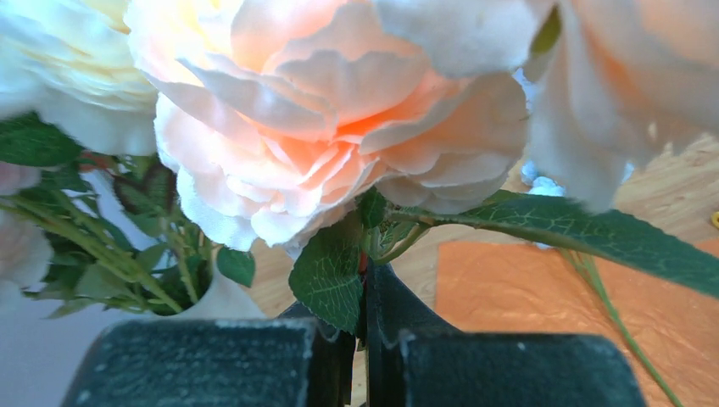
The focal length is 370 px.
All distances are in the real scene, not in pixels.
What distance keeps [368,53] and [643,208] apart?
2.242ft

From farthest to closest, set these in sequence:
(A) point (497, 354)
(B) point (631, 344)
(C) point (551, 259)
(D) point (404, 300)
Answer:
(C) point (551, 259) > (B) point (631, 344) > (D) point (404, 300) > (A) point (497, 354)

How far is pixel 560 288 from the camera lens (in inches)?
19.86

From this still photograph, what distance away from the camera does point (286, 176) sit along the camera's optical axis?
7.2cm

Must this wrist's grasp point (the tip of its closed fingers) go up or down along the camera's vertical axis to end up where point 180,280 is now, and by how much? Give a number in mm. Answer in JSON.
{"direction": "down", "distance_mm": 44}

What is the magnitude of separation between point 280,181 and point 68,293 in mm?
257

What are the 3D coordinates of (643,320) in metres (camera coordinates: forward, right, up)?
(0.453, 0.348, -0.142)

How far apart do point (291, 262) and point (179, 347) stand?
2.012ft

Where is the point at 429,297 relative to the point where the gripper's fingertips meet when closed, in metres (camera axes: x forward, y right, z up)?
(0.383, 0.093, -0.113)

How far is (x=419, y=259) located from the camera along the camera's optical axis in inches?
23.08

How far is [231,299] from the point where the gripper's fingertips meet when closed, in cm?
24.9

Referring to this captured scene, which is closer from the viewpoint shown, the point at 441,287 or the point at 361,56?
the point at 361,56

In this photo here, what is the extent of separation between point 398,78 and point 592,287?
0.55 meters

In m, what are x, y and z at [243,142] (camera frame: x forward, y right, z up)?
(0.072, -0.024, 0.013)

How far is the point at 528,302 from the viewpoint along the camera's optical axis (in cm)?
49.9

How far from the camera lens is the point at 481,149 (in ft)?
0.24

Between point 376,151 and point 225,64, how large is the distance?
0.03 meters

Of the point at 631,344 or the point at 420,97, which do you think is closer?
the point at 420,97

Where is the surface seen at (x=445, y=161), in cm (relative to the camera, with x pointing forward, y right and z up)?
(7.4, 1.6, 0.9)

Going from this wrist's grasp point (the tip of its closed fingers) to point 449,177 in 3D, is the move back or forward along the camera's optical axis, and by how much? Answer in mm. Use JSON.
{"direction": "back", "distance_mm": 73}

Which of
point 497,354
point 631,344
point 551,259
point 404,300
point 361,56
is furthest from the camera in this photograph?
point 551,259

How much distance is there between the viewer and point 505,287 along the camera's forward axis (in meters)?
0.52

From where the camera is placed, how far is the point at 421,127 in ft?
0.22

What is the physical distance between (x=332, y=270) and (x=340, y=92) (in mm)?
46

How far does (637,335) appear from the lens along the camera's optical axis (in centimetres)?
44.2

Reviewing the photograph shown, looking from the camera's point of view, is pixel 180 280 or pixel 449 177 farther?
pixel 180 280

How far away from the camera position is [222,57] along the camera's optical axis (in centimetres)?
6.4
